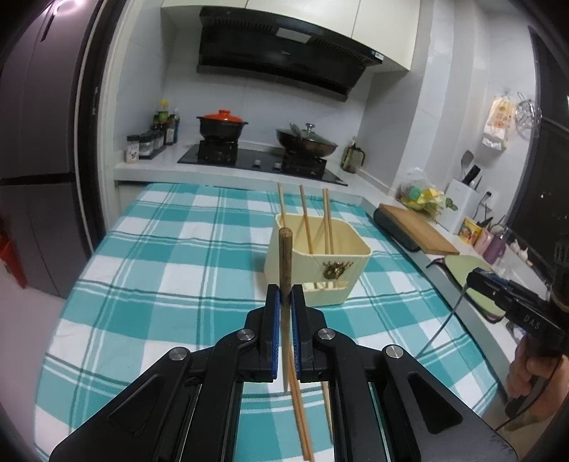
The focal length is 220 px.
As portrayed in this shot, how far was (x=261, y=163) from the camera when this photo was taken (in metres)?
0.825

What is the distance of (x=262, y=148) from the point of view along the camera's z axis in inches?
42.36

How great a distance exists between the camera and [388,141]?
887 mm

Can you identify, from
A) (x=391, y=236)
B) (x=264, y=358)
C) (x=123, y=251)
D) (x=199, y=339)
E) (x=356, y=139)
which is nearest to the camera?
(x=264, y=358)

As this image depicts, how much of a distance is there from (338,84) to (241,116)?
0.510 metres

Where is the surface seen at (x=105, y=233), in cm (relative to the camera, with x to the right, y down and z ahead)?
(-61.4, -0.7, 57.8)

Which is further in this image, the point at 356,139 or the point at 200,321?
the point at 356,139

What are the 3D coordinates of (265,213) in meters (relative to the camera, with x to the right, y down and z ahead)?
(-0.046, -0.059, 0.576)

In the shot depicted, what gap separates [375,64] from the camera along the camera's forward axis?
0.685 m

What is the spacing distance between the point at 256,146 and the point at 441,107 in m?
0.959

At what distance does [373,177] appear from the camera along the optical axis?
1.001 meters

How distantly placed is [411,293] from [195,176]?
66.9 cm

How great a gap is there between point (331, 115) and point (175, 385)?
49.62 inches

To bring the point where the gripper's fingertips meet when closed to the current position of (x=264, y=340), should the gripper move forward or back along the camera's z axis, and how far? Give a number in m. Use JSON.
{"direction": "back", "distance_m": 0.059}

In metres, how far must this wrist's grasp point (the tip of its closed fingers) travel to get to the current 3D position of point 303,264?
0.153

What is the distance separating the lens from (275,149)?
109.3 cm

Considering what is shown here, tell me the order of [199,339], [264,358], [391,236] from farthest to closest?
[391,236], [199,339], [264,358]

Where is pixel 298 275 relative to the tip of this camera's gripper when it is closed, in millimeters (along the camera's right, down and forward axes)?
(22, 19, 160)

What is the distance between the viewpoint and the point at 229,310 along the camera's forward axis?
299 mm

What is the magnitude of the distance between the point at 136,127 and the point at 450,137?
131.0cm

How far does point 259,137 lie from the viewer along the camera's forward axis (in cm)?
106.2

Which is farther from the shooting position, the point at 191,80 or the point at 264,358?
the point at 191,80

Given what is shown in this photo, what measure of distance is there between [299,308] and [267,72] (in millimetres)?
1063

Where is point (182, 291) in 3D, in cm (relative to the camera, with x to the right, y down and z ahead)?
(-15.2, 8.6, 30.4)

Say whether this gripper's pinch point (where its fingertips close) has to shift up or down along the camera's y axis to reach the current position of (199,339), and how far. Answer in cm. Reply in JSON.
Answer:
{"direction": "down", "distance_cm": 9.9}

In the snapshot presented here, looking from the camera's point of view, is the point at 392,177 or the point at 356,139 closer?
the point at 392,177

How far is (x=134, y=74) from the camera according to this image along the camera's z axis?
0.461 m
